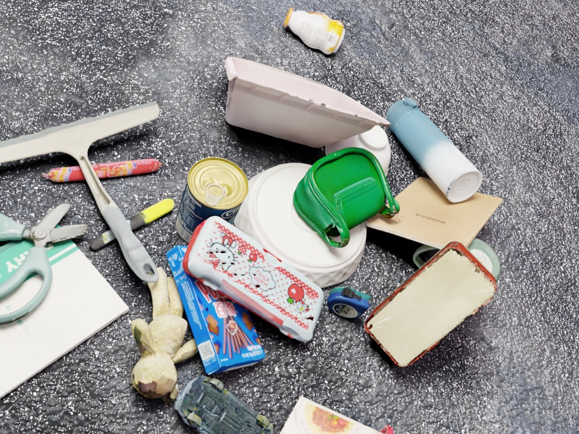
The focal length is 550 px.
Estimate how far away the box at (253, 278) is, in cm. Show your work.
Edges: (191, 237), (319, 316)
Actual size ≈ 18.7 cm
Apparent size = sqrt((319 - 191)^2 + (316 - 237)^2) = 150 px
Depth = focal length * actual size / apparent size = 550 * 18.7 / 150 = 68.6 cm
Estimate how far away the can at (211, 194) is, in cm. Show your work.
Edges: (233, 162), (185, 241)
Actual size ≈ 12.0 cm
Apparent size = sqrt((233 - 185)^2 + (241 - 162)^2) = 92 px
Depth = focal length * actual size / apparent size = 550 * 12.0 / 92 = 71.7 cm
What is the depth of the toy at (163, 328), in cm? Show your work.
Edges: (163, 269), (162, 399)
Actual size ≈ 15.1 cm
Apparent size = sqrt((163 - 162)^2 + (399 - 269)^2) = 130 px
Depth = focal length * actual size / apparent size = 550 * 15.1 / 130 = 63.9 cm
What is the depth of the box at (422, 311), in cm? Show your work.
Edges: (381, 347), (479, 261)
Actual size ≈ 17.1 cm
Apparent size = sqrt((479 - 381)^2 + (347 - 261)^2) = 130 px
Depth = focal length * actual size / apparent size = 550 * 17.1 / 130 = 72.3 cm
